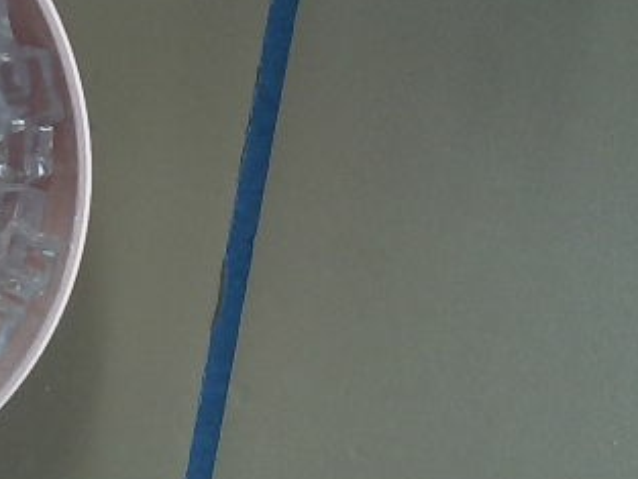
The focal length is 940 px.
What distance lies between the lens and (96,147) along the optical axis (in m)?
0.343

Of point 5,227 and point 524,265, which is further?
point 524,265

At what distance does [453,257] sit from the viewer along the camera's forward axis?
1.174 ft

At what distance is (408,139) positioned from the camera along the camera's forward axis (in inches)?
13.83

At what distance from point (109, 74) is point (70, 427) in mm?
134

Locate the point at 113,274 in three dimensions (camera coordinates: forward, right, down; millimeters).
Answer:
(349, -77, 13)

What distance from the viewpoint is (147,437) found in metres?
0.357

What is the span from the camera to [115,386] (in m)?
0.353

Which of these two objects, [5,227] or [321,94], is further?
[321,94]

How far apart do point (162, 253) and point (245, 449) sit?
0.267ft

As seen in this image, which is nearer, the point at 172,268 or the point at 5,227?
the point at 5,227

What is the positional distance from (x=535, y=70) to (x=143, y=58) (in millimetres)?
143

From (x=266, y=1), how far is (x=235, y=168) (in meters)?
0.062

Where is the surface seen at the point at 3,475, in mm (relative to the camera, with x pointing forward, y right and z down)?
(354, -121, 91)

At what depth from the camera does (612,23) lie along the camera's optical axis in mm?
352

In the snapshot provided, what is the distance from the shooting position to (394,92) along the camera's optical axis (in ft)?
1.145

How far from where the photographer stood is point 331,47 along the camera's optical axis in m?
0.345

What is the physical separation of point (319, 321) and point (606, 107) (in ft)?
0.430

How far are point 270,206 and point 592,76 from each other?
0.415 feet

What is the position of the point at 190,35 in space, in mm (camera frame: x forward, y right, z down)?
(341, -47, -75)

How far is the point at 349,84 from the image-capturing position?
348 mm
